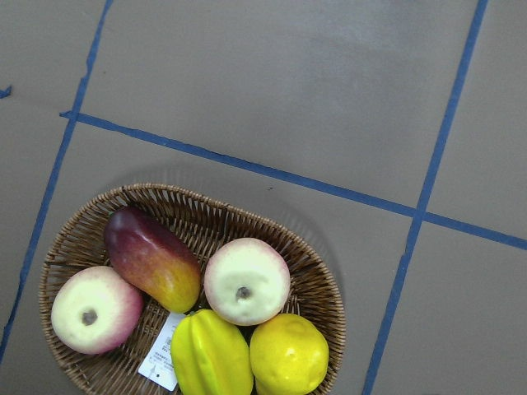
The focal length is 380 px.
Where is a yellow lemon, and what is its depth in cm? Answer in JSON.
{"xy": [288, 349], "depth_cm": 32.8}
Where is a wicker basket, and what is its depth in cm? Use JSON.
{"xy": [206, 222], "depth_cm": 40.0}
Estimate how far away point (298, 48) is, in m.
0.418
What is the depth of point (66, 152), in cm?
43.6
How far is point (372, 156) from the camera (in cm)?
40.7
